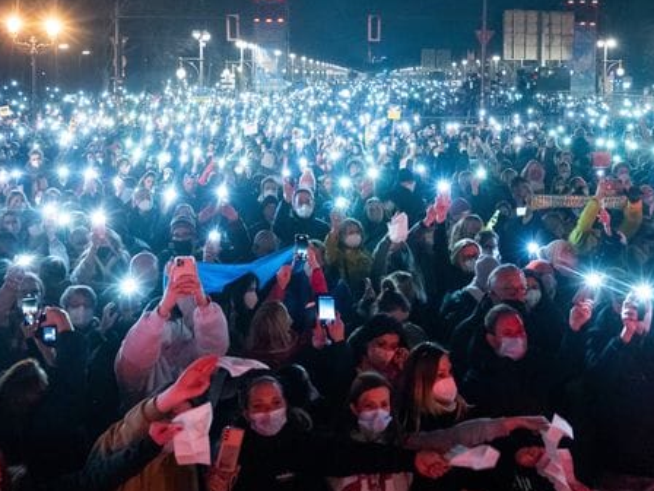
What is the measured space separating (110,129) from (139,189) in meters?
14.1

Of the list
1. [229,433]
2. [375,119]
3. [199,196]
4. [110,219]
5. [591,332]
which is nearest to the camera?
[229,433]

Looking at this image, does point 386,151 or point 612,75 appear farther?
point 612,75

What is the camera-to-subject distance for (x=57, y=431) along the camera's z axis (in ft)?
16.9

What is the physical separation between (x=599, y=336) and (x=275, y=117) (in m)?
26.1

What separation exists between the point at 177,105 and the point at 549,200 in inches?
1226

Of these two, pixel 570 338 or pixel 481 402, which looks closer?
pixel 481 402

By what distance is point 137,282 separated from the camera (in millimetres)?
8134

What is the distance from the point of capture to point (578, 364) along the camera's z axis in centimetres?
662

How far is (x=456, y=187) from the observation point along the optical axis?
14.2m

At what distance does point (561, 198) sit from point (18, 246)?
7.38 metres

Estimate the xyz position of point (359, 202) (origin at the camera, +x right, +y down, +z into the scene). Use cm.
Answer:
(43, -57, 1272)

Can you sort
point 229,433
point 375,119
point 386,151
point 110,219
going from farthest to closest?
1. point 375,119
2. point 386,151
3. point 110,219
4. point 229,433

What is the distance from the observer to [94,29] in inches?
2823

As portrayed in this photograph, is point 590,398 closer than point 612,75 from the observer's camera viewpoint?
Yes

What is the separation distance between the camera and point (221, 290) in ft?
27.1

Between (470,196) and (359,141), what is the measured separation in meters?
10.8

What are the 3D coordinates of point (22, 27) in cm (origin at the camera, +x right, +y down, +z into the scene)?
(-788, -565, 2474)

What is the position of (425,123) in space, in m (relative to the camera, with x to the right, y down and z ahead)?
(3.32, -4.12, 32.57)

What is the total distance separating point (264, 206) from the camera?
12.4 meters

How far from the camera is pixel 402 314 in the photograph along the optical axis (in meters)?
7.26

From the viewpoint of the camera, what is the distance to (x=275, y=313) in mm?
6582

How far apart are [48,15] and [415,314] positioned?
18998mm
